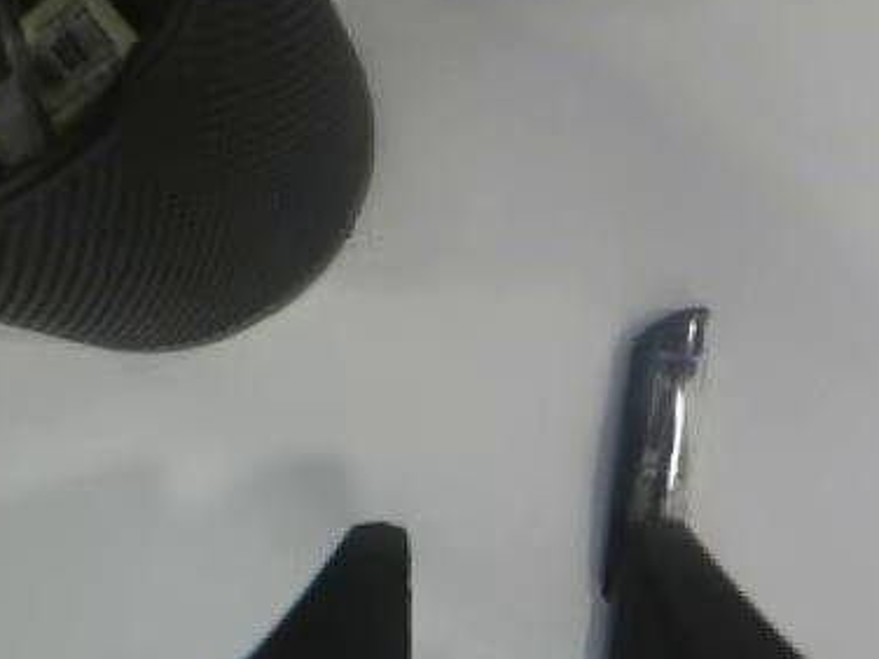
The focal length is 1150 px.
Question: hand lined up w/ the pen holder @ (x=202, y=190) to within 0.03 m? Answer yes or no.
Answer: no

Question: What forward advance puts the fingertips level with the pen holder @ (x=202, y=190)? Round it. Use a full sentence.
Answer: In the pointing direction, the distance still to close between the jaws and the pen holder @ (x=202, y=190) is 0.04 m.

